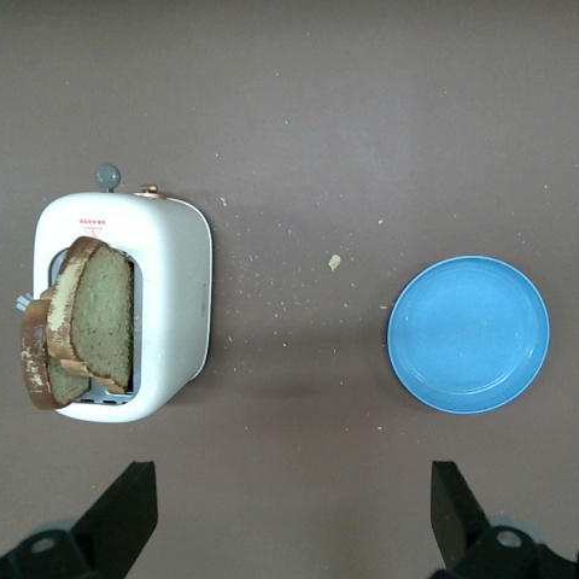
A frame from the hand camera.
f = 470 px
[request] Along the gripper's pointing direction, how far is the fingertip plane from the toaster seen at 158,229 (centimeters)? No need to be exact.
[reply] 28
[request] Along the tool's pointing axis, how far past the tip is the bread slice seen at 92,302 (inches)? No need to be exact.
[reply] 9
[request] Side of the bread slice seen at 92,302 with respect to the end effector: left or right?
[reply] left
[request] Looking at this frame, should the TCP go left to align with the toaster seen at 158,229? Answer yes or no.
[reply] yes
